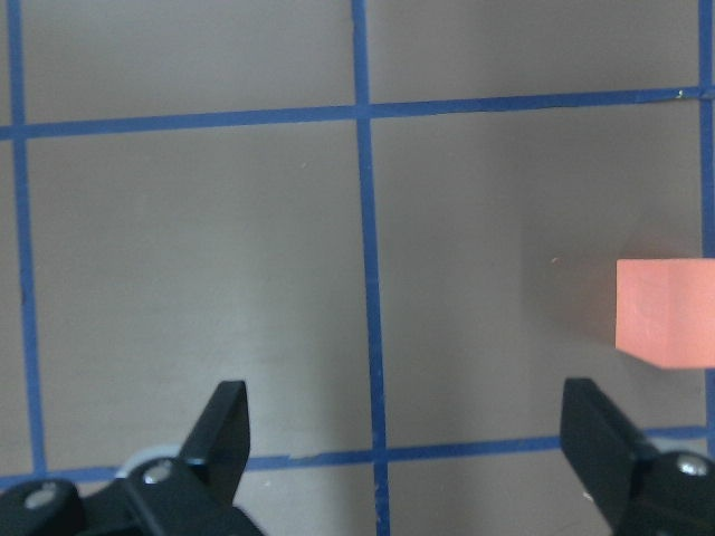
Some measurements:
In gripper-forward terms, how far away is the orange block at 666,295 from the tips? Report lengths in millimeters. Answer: 162 mm along the approach axis.
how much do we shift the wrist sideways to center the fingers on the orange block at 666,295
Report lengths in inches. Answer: 6.6 in right, roughly.
